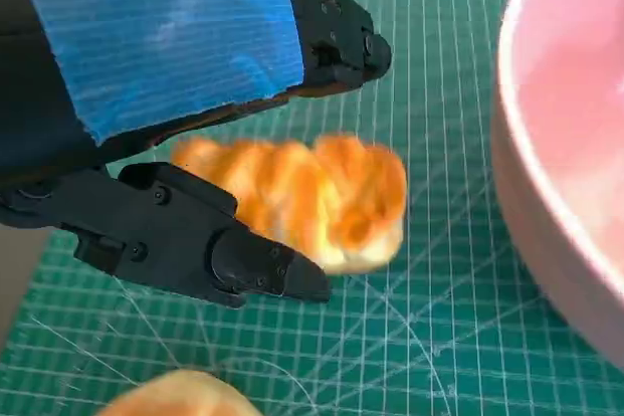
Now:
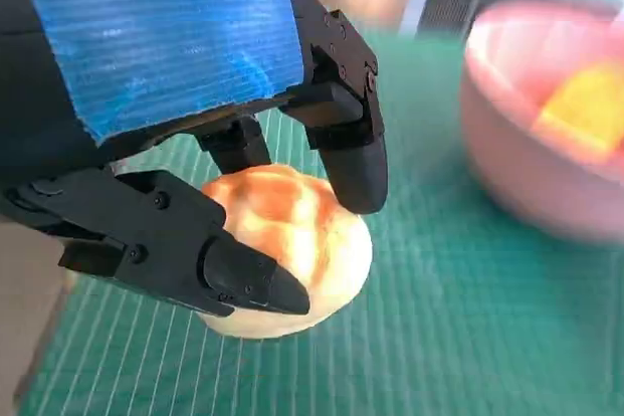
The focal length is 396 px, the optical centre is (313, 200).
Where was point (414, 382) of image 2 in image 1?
out of view
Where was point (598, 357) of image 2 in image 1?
out of view
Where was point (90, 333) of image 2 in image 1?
out of view
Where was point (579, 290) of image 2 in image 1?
out of view
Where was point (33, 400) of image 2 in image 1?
out of view
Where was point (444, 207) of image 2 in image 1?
[487, 297]
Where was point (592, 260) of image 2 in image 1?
out of view
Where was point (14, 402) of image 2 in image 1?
out of view
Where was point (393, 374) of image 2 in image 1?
out of view
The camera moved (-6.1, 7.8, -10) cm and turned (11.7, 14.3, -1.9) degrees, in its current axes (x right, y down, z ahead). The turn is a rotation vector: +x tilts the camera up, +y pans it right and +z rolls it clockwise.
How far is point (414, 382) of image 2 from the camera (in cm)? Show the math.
Same point in image 1: out of view, so can't triangulate
Estimated depth ≈ 20.1 cm
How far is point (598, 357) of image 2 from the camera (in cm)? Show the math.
Same point in image 1: out of view, so can't triangulate
Estimated depth ≈ 22.1 cm
